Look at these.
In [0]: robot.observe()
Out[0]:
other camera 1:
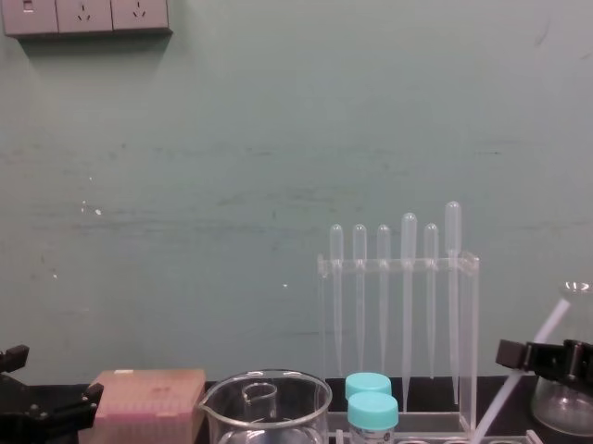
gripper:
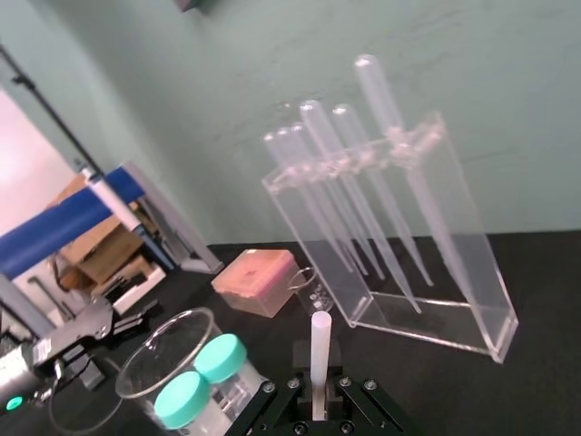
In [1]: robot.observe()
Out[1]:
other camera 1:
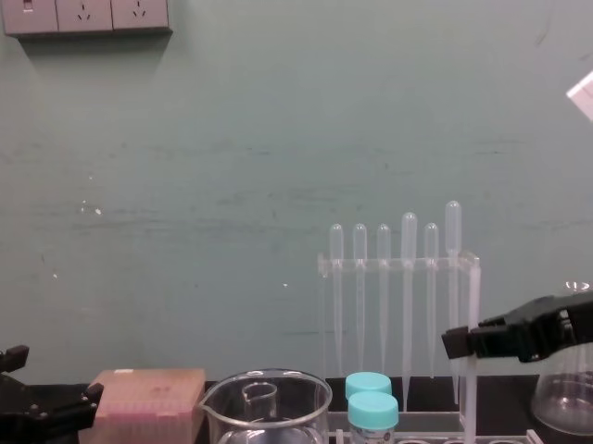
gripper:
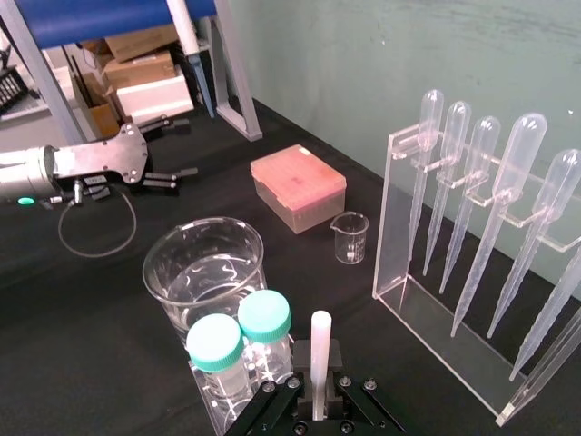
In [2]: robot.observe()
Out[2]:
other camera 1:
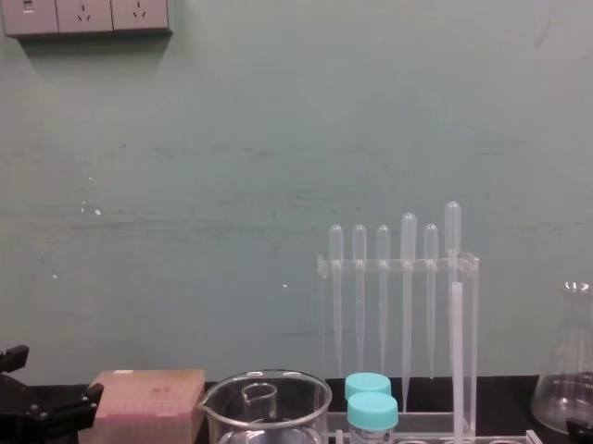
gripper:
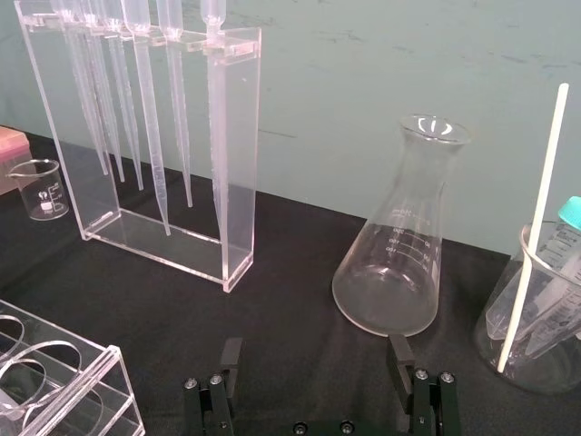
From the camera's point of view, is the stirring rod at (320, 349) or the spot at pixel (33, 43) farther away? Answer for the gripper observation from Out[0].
the spot at pixel (33, 43)
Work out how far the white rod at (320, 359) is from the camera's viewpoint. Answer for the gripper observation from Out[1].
roughly 14.6 centimeters
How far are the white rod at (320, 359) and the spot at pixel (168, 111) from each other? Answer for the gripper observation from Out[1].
roughly 175.3 centimeters
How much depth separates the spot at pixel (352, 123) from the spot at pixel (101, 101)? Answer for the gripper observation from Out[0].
roughly 121.8 centimeters
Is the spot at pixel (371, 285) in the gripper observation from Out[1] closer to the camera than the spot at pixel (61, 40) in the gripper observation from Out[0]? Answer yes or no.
yes
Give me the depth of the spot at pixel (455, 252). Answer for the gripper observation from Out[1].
roughly 26.5 centimeters
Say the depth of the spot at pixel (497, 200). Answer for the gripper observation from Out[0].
roughly 65.7 centimeters
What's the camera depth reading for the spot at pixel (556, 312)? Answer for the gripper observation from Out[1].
roughly 21.5 centimeters
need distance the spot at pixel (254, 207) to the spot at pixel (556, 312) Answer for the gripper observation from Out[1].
roughly 37.7 centimeters
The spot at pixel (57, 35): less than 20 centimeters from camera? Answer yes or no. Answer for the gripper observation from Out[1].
no
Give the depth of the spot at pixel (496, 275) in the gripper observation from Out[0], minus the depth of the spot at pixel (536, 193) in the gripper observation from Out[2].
-28.3 centimeters
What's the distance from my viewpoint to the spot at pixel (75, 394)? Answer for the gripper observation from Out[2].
roughly 13.7 centimeters
